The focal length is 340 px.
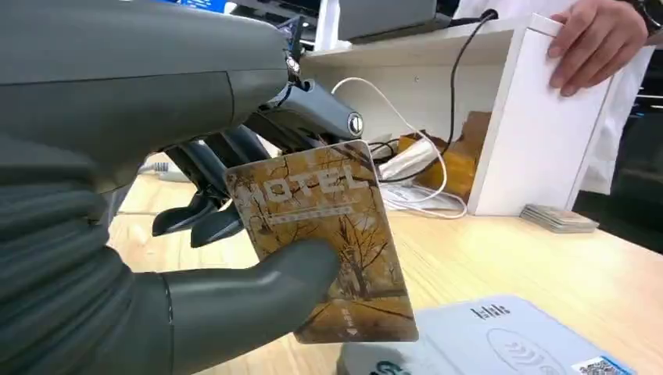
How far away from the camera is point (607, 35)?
0.412 meters

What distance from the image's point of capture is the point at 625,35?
41.0 cm

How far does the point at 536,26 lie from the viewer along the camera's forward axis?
0.405 m

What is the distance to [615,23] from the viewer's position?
0.408 m

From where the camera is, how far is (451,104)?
75.5 centimetres
